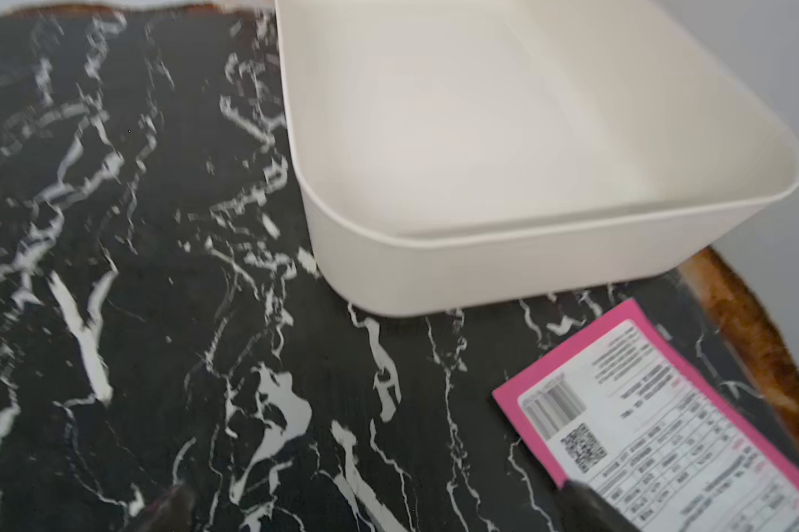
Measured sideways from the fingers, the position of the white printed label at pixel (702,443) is 16.2 centimeters to the right.
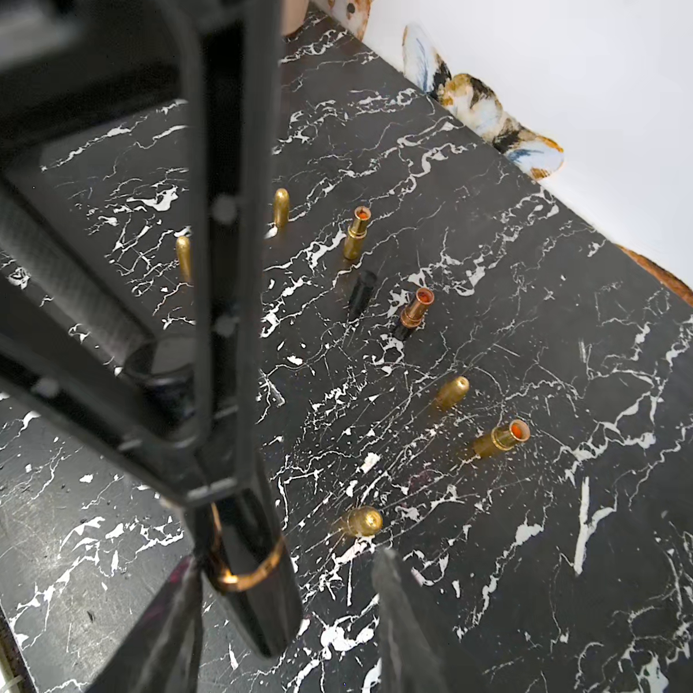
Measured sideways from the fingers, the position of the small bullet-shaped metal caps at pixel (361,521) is 4.7 centimeters to the right.
